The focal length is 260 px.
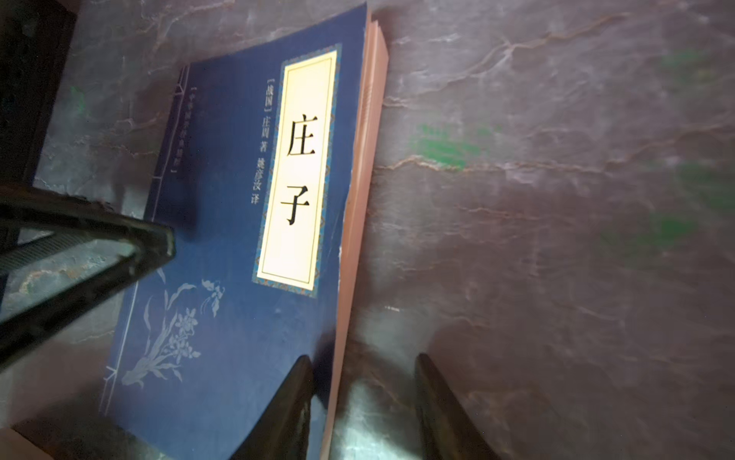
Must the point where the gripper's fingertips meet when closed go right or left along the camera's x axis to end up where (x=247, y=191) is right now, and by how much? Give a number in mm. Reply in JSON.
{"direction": "left", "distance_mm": 61}

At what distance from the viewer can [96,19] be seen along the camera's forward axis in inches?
9.70

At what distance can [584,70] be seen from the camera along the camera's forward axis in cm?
9.9

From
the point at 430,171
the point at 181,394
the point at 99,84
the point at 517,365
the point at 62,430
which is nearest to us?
the point at 517,365

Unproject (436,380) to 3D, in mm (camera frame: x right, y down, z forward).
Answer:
(23, 44, 79)

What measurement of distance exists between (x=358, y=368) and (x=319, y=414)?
0.073 ft

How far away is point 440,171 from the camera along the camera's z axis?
4.38 inches

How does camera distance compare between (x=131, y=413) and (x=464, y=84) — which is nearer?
(x=464, y=84)

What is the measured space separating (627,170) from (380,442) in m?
0.130

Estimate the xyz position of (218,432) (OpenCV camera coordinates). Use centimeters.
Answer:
(-6.9, 9.2, 12.4)

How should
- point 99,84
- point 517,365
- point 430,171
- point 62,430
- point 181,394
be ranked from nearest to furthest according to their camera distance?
1. point 517,365
2. point 430,171
3. point 181,394
4. point 62,430
5. point 99,84

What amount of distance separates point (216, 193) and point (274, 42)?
8.6 centimetres

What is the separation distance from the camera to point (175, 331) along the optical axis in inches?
5.66

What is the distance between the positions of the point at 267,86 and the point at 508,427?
0.177 meters

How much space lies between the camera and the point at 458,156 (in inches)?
4.32

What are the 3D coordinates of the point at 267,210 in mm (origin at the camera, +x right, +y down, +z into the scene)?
(-48, -8, 129)

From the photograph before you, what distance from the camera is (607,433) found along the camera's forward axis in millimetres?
81

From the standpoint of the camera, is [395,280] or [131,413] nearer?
[395,280]

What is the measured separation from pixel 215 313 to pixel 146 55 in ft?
0.682

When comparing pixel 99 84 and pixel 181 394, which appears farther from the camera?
pixel 99 84

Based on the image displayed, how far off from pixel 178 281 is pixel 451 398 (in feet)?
0.501

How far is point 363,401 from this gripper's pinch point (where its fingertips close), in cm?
2.1

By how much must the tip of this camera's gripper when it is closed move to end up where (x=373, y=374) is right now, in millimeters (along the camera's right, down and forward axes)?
(4, 7, 13)

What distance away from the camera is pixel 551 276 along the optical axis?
9.2cm

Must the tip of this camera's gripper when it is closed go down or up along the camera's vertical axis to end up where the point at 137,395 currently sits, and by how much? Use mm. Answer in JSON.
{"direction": "down", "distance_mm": 38}

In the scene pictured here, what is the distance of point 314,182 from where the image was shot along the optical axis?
119mm

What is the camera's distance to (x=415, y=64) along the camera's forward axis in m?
0.123
